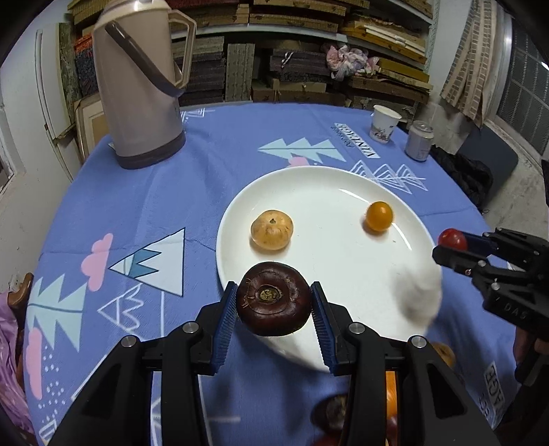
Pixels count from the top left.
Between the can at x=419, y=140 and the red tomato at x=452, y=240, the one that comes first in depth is the red tomato.
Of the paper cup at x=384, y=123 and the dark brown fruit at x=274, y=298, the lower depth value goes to the dark brown fruit.
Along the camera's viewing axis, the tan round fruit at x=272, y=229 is 0.209 meters out.
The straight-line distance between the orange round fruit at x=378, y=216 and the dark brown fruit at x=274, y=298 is 0.188 meters.
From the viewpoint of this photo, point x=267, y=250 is 0.229 meters away.
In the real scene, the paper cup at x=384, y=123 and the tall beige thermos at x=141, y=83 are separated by 0.510 meters, point to point.
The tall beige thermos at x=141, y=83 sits 0.237 meters from the camera.
